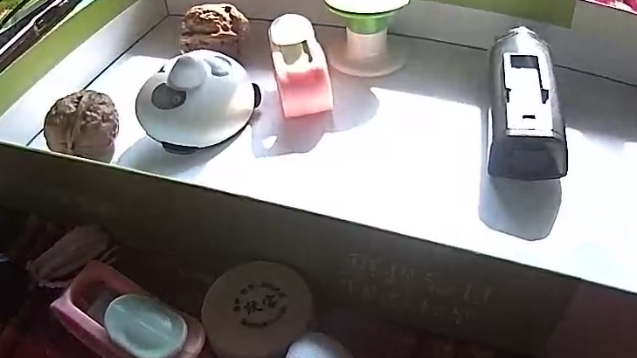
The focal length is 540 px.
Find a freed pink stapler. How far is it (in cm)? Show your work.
Pixel: (301, 67)
Opposite edges: (274, 69), (326, 59)
Size in pixels = sqrt((326 - 274)^2 + (69 - 59)^2) = 53 px
Real size: about 1.9 cm
Depth = focal length * real size / size in pixels = 540 * 1.9 / 53 = 19.4 cm
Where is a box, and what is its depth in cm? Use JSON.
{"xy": [374, 197], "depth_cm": 16.8}
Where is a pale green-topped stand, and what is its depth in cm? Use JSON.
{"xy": [364, 4], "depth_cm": 19.2}
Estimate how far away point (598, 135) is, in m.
0.18
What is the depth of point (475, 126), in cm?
18.8
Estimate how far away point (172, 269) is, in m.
0.16
